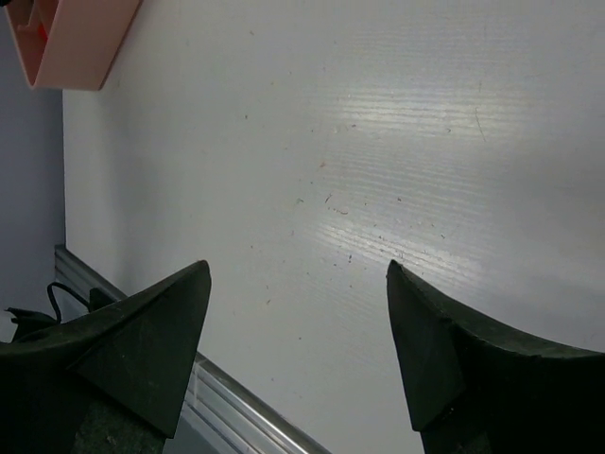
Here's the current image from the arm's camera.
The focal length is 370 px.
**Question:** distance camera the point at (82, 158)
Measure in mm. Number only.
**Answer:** 628

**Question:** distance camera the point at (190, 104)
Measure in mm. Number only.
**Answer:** 414

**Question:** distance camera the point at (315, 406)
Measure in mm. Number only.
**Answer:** 336

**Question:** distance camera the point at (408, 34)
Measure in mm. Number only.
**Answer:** 248

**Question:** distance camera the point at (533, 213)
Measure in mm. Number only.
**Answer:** 212

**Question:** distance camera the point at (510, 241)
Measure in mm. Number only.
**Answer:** 221

